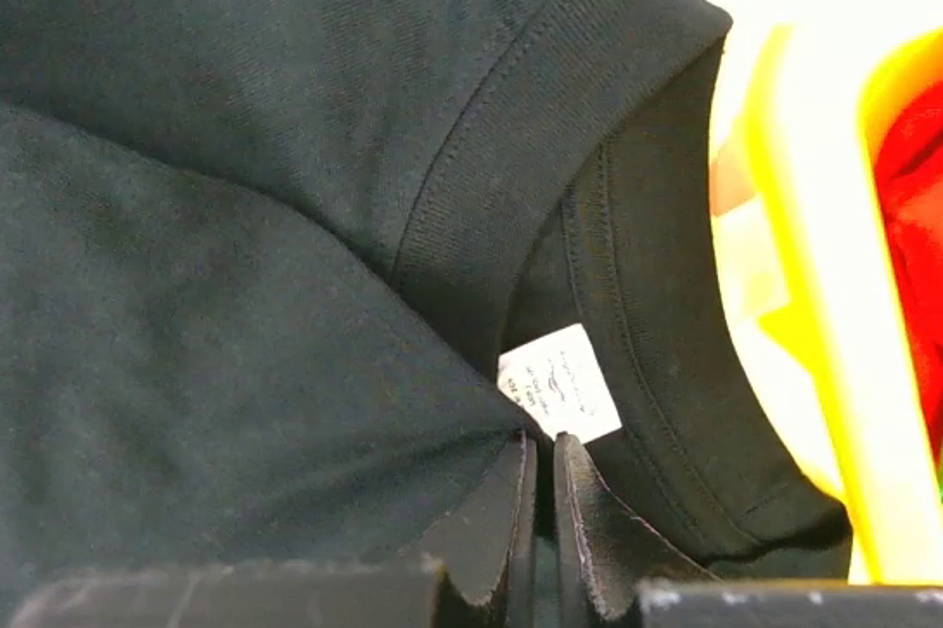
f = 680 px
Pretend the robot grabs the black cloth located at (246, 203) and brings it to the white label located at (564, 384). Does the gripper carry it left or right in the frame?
right
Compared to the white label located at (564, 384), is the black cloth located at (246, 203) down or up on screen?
up
